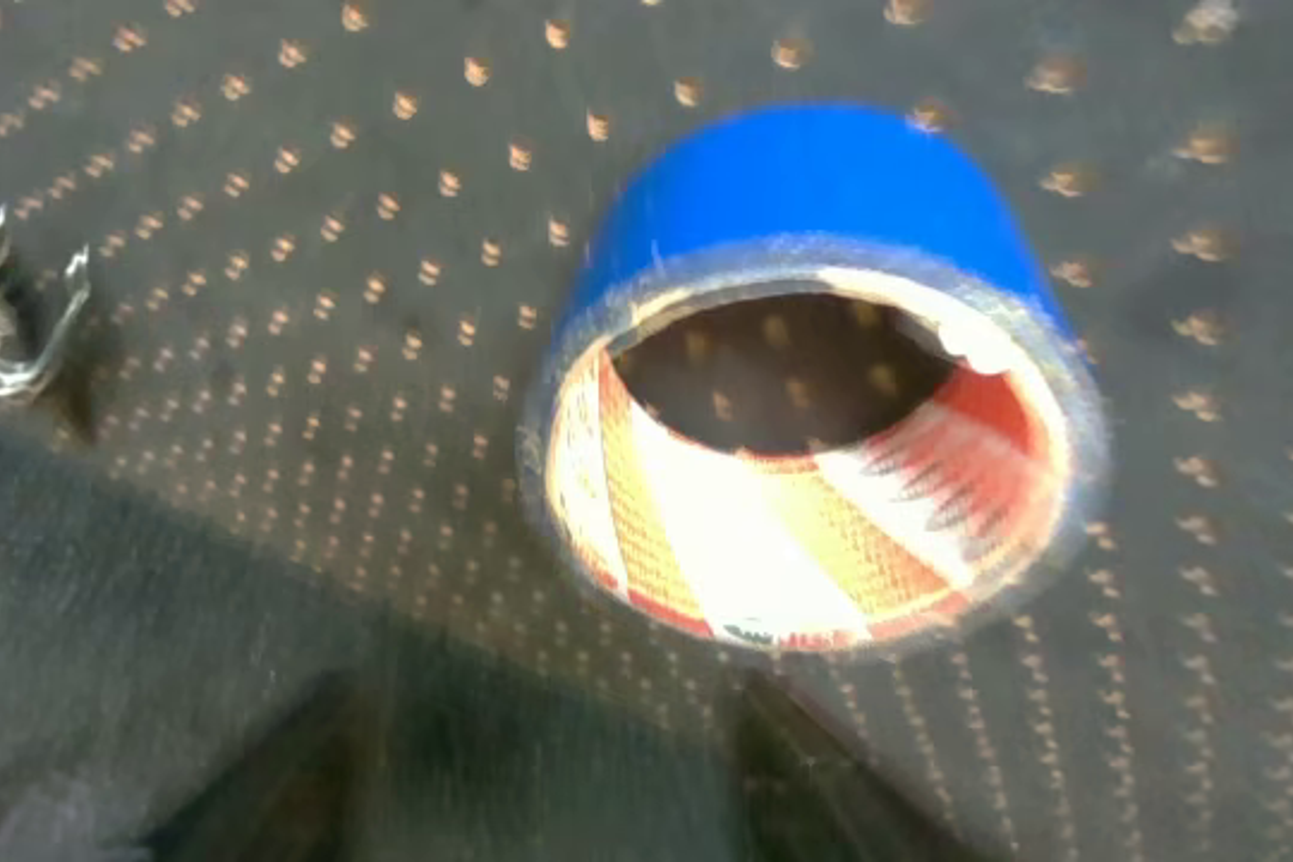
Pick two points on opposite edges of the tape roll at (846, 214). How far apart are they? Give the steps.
Real span ≈ 10.1 cm
Opposite edges: (737, 641), (937, 135)
Span in the image = √((937 − 737)² + (641 − 135)²) = 544 px
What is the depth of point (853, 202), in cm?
11.5
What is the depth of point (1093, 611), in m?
0.20
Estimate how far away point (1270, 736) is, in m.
0.21
